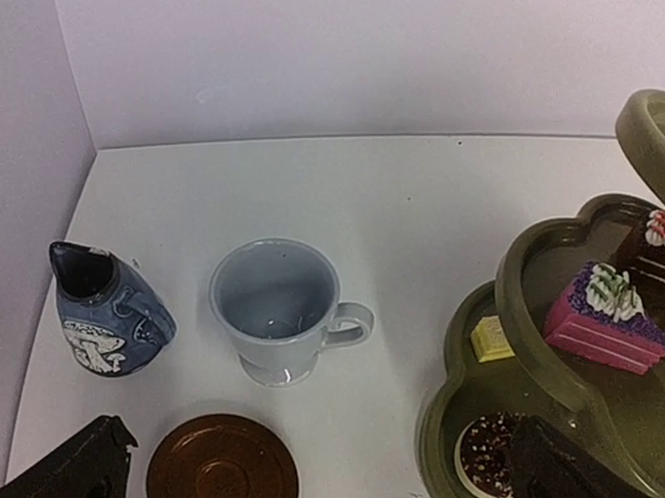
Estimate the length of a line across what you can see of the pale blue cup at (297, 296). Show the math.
True size ≈ 8.4 cm
Endpoints: (228, 338), (336, 273)
Apparent size = sqrt((336 - 228)^2 + (338 - 273)^2) = 126 px
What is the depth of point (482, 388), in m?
0.33
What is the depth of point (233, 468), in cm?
28.7
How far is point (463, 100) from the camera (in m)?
0.58
